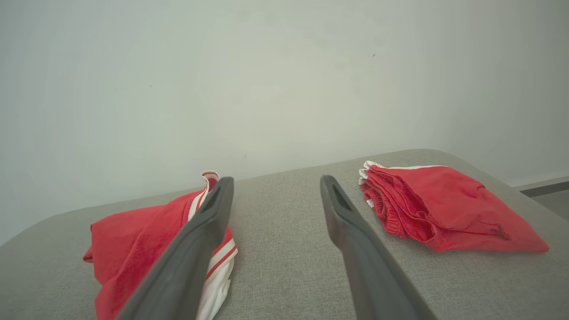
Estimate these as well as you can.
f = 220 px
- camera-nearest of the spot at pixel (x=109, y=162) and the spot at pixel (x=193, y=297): spot at pixel (x=193, y=297)
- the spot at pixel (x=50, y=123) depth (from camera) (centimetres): 59.5
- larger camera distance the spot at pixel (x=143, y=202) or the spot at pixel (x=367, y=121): spot at pixel (x=367, y=121)
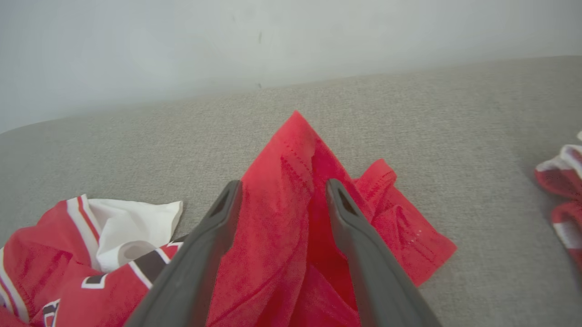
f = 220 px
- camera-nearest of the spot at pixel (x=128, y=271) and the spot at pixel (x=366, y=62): spot at pixel (x=128, y=271)
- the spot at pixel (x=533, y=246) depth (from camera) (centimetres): 13.9
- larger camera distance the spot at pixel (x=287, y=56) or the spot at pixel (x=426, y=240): spot at pixel (x=287, y=56)
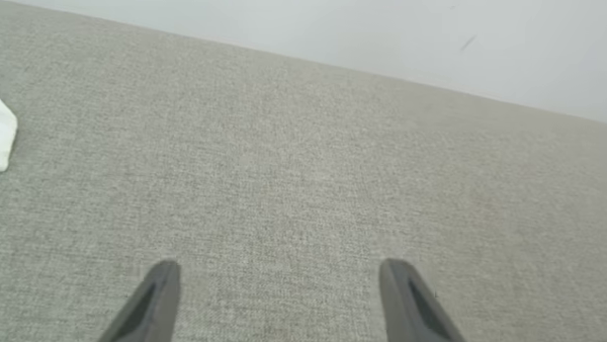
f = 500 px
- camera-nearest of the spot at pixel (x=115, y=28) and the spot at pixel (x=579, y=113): spot at pixel (x=115, y=28)
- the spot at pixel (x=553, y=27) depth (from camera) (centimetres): 59.1
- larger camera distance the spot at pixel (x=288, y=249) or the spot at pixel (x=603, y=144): spot at pixel (x=603, y=144)
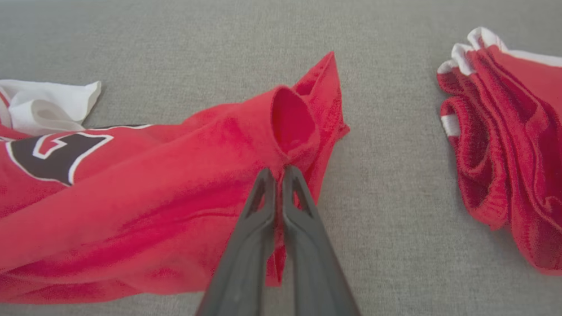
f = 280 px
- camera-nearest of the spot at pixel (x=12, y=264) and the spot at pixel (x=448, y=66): spot at pixel (x=12, y=264)
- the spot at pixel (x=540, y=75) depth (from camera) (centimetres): 17.7
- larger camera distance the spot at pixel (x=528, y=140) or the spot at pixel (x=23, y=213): spot at pixel (x=528, y=140)
